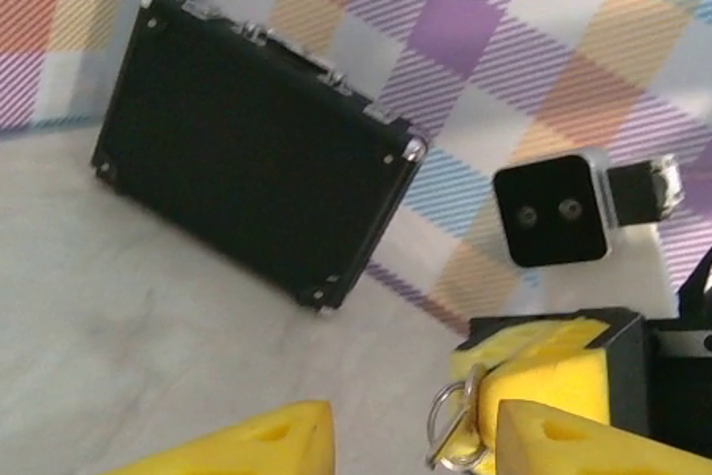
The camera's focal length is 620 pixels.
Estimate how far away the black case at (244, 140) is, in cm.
59.2
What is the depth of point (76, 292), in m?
0.511
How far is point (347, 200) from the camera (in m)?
0.577
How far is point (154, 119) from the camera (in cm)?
59.7
